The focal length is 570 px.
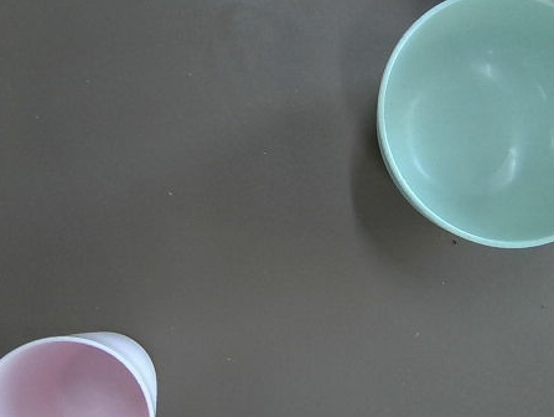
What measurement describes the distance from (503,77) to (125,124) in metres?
0.223

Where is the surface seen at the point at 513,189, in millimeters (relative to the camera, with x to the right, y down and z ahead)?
(137, -11, 330)

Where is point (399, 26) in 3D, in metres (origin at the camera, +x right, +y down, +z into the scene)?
(0.075, -0.111, 0.347)

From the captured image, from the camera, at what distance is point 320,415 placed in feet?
1.079

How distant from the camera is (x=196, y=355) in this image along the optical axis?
326mm

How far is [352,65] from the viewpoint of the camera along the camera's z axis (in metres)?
0.343

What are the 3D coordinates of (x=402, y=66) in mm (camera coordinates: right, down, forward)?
(66, -75, 300)

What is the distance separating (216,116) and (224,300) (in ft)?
0.352

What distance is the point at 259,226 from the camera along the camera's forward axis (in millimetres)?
333

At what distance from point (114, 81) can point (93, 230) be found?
0.285 feet

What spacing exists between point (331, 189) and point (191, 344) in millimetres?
120

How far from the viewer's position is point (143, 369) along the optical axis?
0.904 feet

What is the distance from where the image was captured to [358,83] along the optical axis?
1.124 ft

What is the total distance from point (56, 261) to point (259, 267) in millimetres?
114

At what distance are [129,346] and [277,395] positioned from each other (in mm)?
91

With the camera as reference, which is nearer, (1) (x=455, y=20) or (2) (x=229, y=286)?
(1) (x=455, y=20)

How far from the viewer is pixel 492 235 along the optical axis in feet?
0.959

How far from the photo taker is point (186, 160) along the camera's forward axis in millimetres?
333

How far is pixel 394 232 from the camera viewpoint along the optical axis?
339mm

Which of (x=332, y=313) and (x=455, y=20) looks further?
(x=332, y=313)

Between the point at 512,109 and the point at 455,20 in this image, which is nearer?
the point at 455,20
